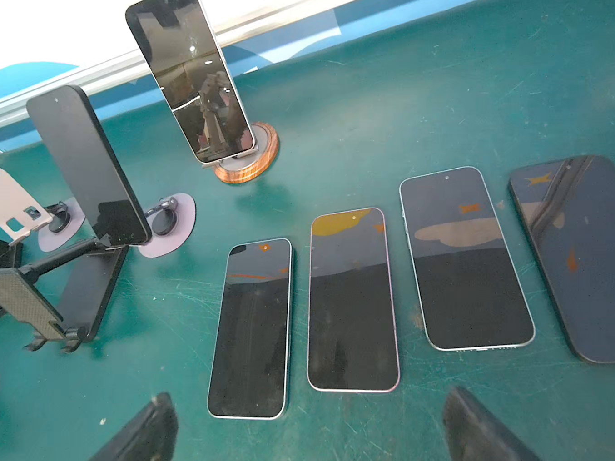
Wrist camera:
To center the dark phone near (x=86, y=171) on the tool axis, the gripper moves 8.2 in to the left and 0.1 in up.
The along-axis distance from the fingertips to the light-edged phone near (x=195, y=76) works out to 10.5 in.
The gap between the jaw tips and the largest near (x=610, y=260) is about 9.8 in.
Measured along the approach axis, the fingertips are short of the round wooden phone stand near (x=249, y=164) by 12.0 in.
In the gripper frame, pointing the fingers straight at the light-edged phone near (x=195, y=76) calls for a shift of 3.9 in to the left and 3.2 in up.
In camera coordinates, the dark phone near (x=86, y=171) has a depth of 11.7 in.
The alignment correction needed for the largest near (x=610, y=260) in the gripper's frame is 8.6 in to the right and 1.0 in down.
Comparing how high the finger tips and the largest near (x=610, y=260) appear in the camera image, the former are lower.
